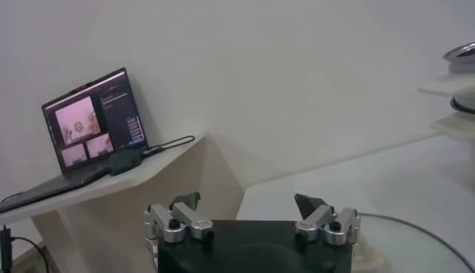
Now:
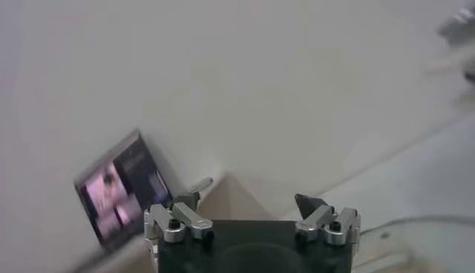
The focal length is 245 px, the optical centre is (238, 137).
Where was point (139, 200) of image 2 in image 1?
[112, 141]
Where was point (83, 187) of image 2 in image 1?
[52, 113]
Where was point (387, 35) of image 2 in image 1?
[395, 43]
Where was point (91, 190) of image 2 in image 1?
[61, 118]
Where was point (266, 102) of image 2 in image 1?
[264, 76]
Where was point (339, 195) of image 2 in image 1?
[308, 180]
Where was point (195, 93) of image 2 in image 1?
[195, 46]
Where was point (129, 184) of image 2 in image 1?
[104, 122]
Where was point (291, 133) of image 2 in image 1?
[279, 112]
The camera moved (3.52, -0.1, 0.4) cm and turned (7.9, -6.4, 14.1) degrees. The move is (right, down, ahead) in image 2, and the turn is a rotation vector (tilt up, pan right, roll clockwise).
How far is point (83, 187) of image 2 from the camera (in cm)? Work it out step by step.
In image 1: (52, 113)
Lens distortion: small
Corrected for the turn = (52, 113) rotated by (-7.9, 6.4, -14.1) degrees = (94, 187)
Parallax in x = 94 − 83 = 11 px
Pixels from centre = 94 − 238 = -144 px
Depth = (focal length × move right − pixels from centre × move ahead) / parallax = (245 × 3.52 − (-144) × 0.4) / 11 = (862.4 − (-57.6)) / 11 = 920 / 11 = 83.6 cm
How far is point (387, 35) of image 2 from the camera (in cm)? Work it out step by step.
In image 1: (395, 43)
Lens distortion: small
Corrected for the turn = (395, 43) rotated by (-7.9, 6.4, -14.1) degrees = (401, 36)
Parallax in x = 401 − 387 = 14 px
Pixels from centre = 401 − 238 = 163 px
Depth = (focal length × move right − pixels from centre × move ahead) / parallax = (245 × 3.52 − 163 × 0.4) / 14 = (862.4 − 65.2) / 14 = 797.2 / 14 = 56.9 cm
